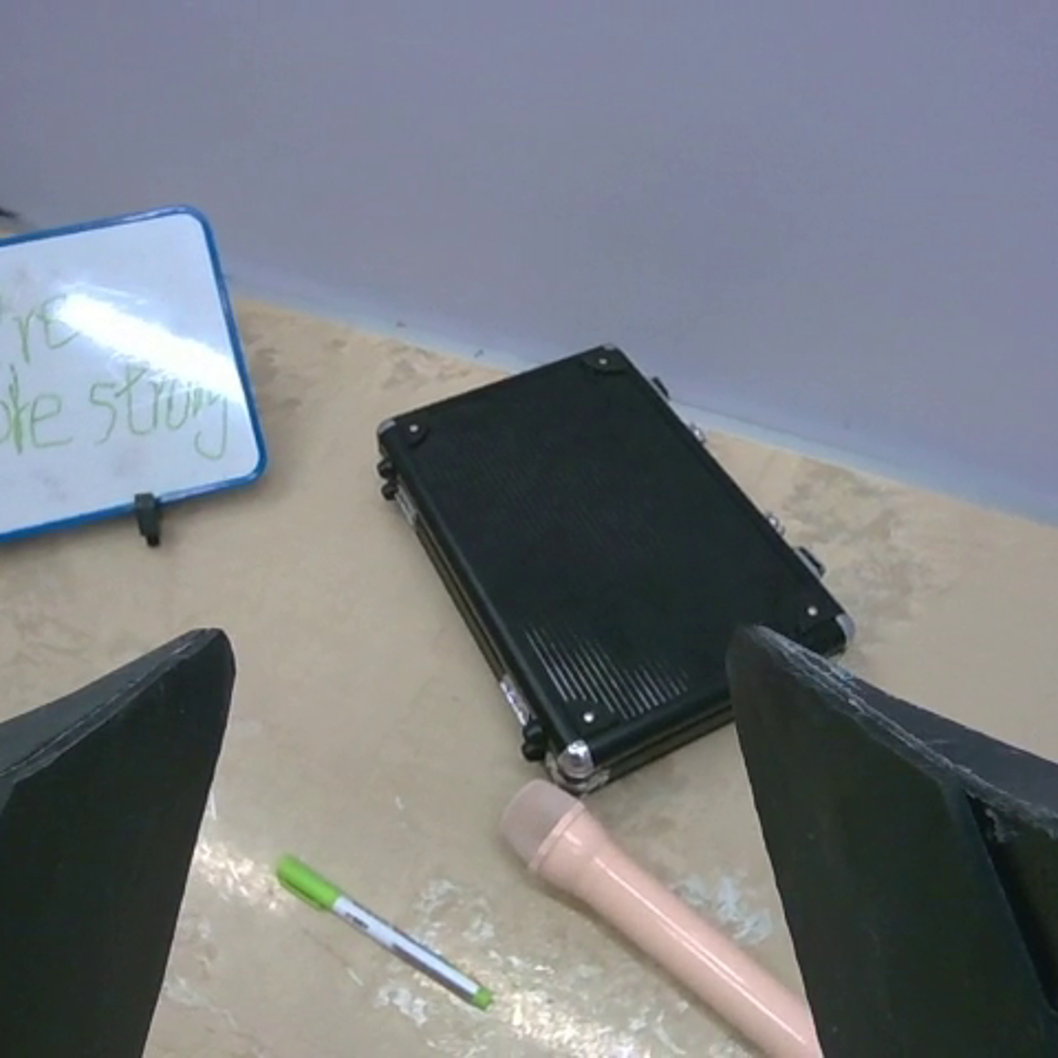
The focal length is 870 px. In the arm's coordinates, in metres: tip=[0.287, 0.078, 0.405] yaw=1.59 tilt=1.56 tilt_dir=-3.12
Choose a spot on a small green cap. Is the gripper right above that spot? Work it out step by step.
Small green cap: at (294, 871)
Where the gripper would land: (499, 1043)
Gap right in the picture ~ -0.117 m
Gap up in the picture ~ 0.087 m
Picture right, in the arm's axes = (cos(yaw), sin(yaw)) = (cos(1.59), sin(1.59)) = (-0.019, 1.000)
Picture up, in the arm's axes = (-sin(yaw), cos(yaw)) = (-1.000, -0.019)
Move = gap right * picture right + gap up * picture up = -0.117 * (-0.019, 1.000) + 0.087 * (-1.000, -0.019) = (-0.085, -0.119) m
New position = tip + move = (0.287, 0.078) + (-0.085, -0.119) = (0.202, -0.041) m
Distance to move = sqrt((-0.085)**2 + (-0.119)**2) = 0.146 m
Lined up (within 0.02 m)? 0.146 >= 0.02, so no
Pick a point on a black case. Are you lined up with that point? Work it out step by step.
Black case: at (602, 556)
Where the gripper would land: (499, 1043)
Gap right in the picture ~ 0.070 m
Gap up in the picture ~ 0.266 m
Picture right, in the arm's axes = (cos(yaw), sin(yaw)) = (cos(1.59), sin(1.59)) = (-0.019, 1.000)
Picture up, in the arm's axes = (-sin(yaw), cos(yaw)) = (-1.000, -0.019)
Move = gap right * picture right + gap up * picture up = 0.070 * (-0.019, 1.000) + 0.266 * (-1.000, -0.019) = (-0.267, 0.065) m
New position = tip + move = (0.287, 0.078) + (-0.267, 0.065) = (0.020, 0.143) m
Distance to move = sqrt((-0.267)**2 + 0.065**2) = 0.275 m
Lined up (within 0.02 m)? 0.275 >= 0.02, so no
